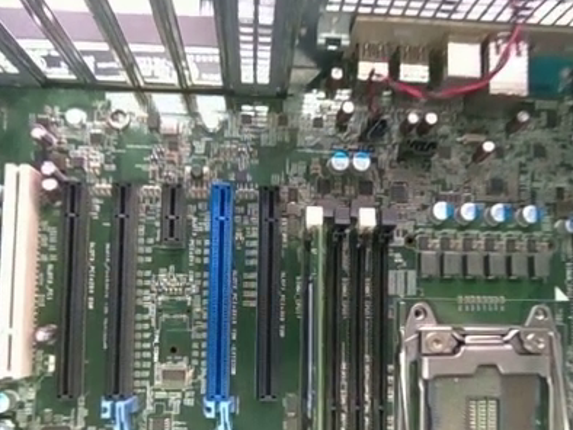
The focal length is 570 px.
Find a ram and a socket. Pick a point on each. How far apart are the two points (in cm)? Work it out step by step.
Ram: at (311, 360), depth: about 24.8 cm
Socket: at (480, 417), depth: about 25.1 cm
Difference across the image: about 7.9 cm
Depth difference = 25.1 - 24.8 = 0.3 cm
Total distance = sqrt(difference across the image^2 + depth difference^2) = sqrt(7.9^2 + 0.3^2) = 7.9 cm
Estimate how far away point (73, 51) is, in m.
0.218
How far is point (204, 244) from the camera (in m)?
0.248
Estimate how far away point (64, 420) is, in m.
0.238
